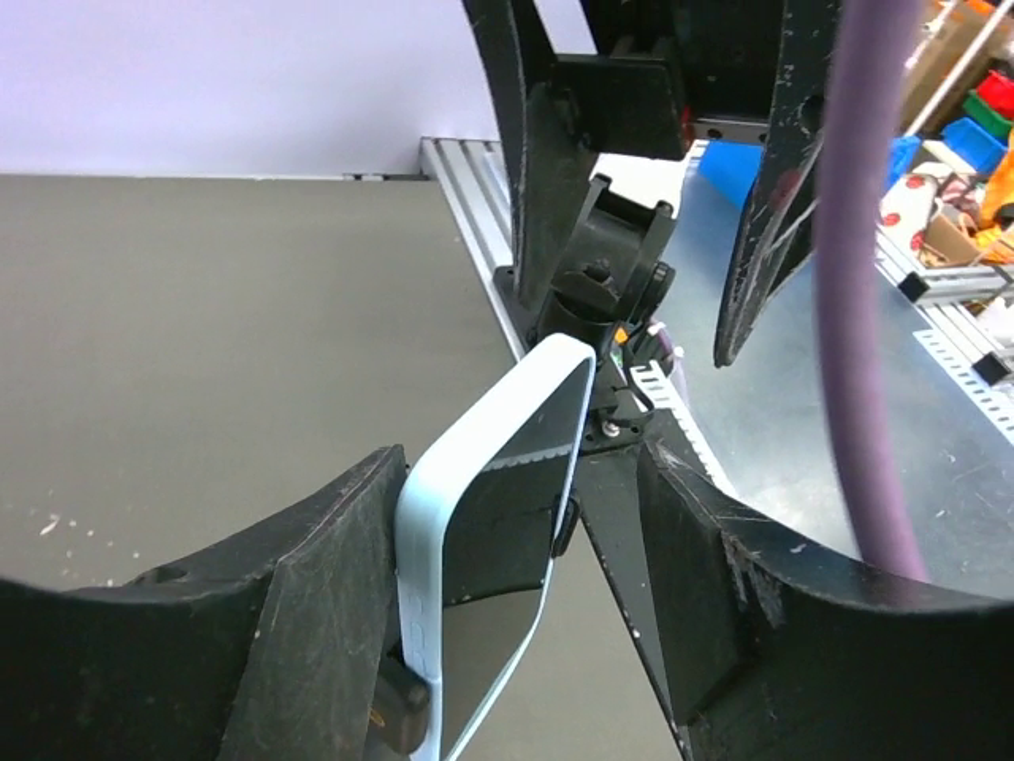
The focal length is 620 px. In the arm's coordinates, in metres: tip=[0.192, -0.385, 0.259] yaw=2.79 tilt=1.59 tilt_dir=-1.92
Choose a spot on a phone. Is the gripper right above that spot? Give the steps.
Phone: at (480, 511)
Where the gripper would land: (519, 461)
Gap right in the picture ≈ -0.009 m
Gap up in the picture ≈ -0.012 m
Picture right, in the arm's axes = (cos(yaw), sin(yaw)) = (cos(2.79), sin(2.79)) = (-0.939, 0.344)
Picture up, in the arm's axes = (-sin(yaw), cos(yaw)) = (-0.344, -0.939)
Move = gap right × picture right + gap up × picture up = -0.009 × (-0.939, 0.344) + (-0.012) × (-0.344, -0.939) = (0.013, 0.008) m
Target = tip + move = (0.192, -0.385) + (0.013, 0.008) = (0.205, -0.377) m
Distance to move = √(0.013² + 0.008²) = 0.015 m
Lined up (within 0.02 m)? 0.015 < 0.02, so yes
